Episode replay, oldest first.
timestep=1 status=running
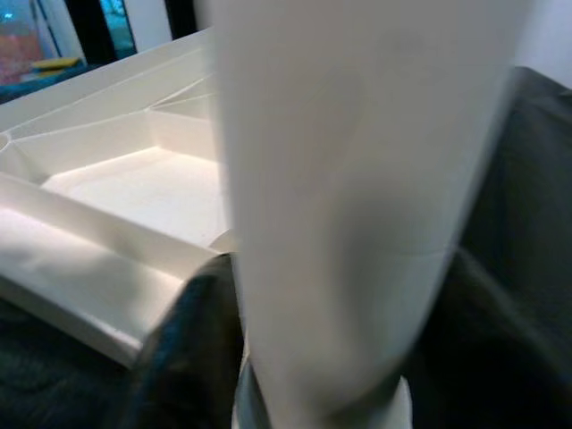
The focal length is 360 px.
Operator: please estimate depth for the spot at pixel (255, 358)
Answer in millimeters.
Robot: ~67 mm
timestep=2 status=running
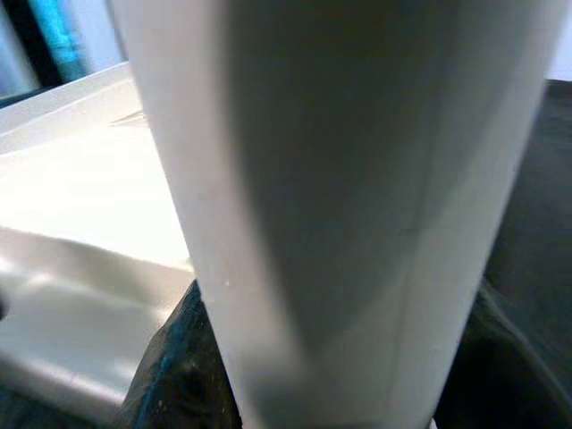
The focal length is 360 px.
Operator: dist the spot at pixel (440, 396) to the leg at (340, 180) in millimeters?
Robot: ~45 mm
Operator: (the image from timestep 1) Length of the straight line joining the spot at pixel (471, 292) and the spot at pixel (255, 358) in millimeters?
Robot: ~40 mm
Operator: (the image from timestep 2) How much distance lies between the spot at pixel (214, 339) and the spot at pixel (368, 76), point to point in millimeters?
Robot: ~49 mm
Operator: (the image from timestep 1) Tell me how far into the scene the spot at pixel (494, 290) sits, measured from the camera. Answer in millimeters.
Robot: ~62 mm
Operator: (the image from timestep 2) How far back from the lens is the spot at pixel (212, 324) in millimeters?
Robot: ~64 mm
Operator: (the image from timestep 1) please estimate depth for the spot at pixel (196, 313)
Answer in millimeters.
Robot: ~66 mm
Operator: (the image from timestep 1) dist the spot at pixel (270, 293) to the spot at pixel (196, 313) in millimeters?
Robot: ~18 mm
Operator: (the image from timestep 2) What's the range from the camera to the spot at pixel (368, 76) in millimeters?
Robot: ~45 mm
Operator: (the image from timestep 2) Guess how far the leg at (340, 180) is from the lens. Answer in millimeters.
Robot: ~51 mm
